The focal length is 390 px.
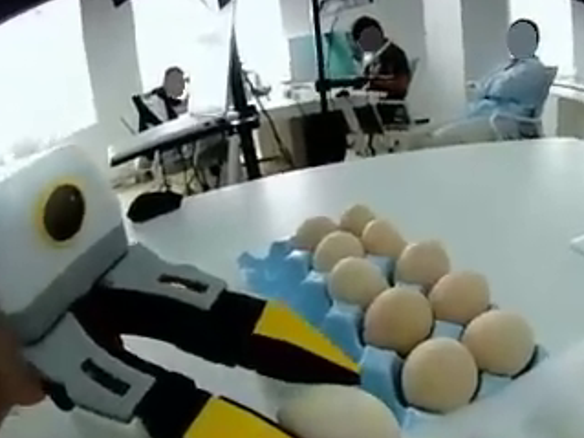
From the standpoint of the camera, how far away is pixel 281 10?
13.821 ft

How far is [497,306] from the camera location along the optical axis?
27.8 centimetres

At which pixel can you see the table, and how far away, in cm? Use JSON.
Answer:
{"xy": [562, 211], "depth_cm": 43.2}

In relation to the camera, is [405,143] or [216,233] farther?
[405,143]

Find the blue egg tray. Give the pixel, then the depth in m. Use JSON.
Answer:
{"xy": [273, 279], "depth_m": 0.319}

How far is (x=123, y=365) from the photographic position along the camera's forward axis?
132 mm

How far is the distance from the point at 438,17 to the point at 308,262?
14.927ft

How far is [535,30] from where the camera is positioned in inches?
65.59

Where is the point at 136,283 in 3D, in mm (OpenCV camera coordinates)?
(-76, 28, 174)

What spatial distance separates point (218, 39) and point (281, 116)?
4.762 ft

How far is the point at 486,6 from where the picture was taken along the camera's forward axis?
11.610 feet

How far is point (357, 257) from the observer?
26.7 centimetres

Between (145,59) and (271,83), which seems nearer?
(271,83)

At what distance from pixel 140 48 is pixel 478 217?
460.5cm

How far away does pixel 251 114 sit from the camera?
90.8 cm

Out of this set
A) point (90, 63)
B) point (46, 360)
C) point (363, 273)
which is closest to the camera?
point (46, 360)

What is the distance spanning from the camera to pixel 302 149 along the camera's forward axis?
250.1 cm

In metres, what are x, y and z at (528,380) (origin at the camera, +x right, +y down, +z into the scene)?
(0.126, 0.083, 0.165)

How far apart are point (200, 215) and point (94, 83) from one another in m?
4.378
